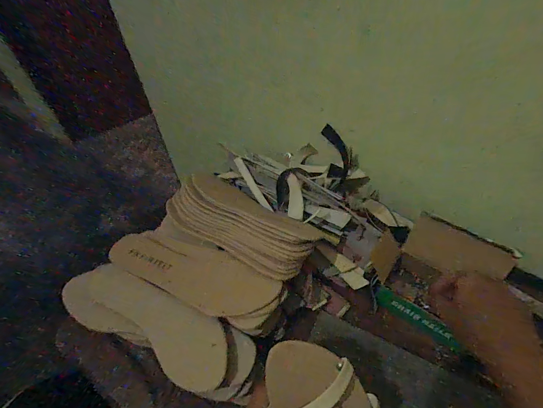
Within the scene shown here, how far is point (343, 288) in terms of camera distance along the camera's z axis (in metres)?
0.403

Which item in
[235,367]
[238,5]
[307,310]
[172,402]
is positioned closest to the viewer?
[172,402]

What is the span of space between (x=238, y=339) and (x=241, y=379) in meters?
0.038

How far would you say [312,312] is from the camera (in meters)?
0.374

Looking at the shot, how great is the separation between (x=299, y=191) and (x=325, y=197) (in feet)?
0.149

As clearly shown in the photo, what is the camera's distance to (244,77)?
0.476 metres

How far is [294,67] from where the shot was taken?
509 millimetres

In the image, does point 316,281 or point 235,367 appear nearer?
point 235,367

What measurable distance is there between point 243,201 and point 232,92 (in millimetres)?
183

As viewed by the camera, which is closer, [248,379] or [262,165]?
[248,379]

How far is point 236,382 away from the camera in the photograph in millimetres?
298

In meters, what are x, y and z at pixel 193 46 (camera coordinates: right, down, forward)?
(-0.111, -0.225, 0.404)

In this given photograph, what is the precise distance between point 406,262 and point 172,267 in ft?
1.050

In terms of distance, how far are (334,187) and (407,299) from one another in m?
0.193

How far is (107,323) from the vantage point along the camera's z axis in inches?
8.94

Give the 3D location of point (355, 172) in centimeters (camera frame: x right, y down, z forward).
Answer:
(13.9, -5.3, 46.9)

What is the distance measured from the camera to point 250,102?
0.495m

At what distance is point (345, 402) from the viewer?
26.1 cm

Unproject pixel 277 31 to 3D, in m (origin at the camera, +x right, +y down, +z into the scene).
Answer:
(0.010, -0.289, 0.473)

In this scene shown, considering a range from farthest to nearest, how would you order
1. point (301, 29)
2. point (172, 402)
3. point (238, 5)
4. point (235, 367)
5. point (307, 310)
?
point (301, 29) > point (238, 5) > point (307, 310) > point (235, 367) > point (172, 402)

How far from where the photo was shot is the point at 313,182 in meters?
0.467

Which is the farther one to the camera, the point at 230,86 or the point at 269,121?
the point at 269,121

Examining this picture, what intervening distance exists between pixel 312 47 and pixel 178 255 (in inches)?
16.72
